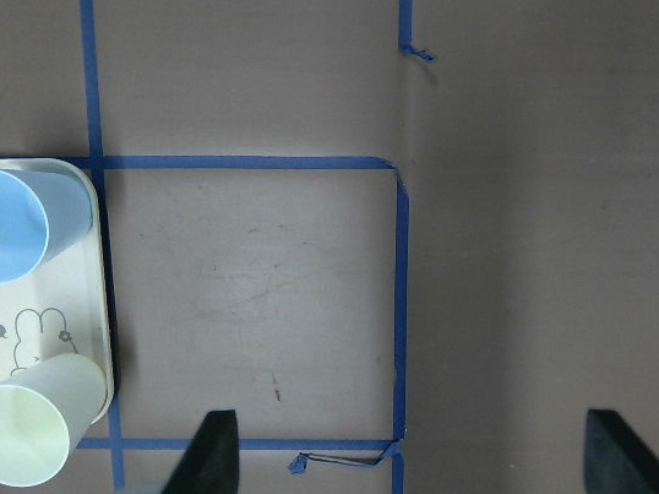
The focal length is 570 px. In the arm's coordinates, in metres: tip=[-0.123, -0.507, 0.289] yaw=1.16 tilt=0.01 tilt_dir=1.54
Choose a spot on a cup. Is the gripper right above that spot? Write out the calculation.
Cup: pixel (36, 413)
Going straight down, the gripper lands at: (388, 248)
Offset right in the image: about -0.287 m
Offset up in the image: about -0.126 m
Image right, in the arm's axes = (cos(yaw), sin(yaw)) = (cos(1.16), sin(1.16)) = (0.399, 0.917)
Image up, in the arm's axes = (-sin(yaw), cos(yaw)) = (-0.917, 0.399)
Move = offset right * image right + offset up * image up = -0.287 * (0.399, 0.917) + (-0.126) * (-0.917, 0.399) = (0.001, -0.313) m
Goal = tip + move = (-0.123, -0.507) + (0.001, -0.313) = (-0.122, -0.820) m
Length of the move = sqrt(0.001^2 + (-0.313)^2) = 0.313 m
Lined up (within 0.02 m)? 0.313 >= 0.02, so no
